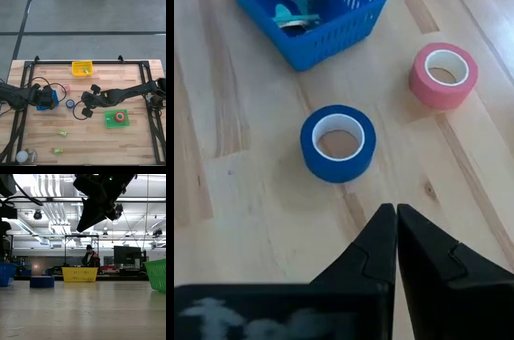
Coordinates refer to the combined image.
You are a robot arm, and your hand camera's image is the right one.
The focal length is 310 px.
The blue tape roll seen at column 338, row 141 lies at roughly eleven inches from the camera.
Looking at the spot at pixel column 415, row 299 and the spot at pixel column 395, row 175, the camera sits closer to the spot at pixel column 415, row 299.
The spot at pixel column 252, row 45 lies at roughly twelve inches from the camera.
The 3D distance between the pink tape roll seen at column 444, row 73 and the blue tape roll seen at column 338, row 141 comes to five inches.
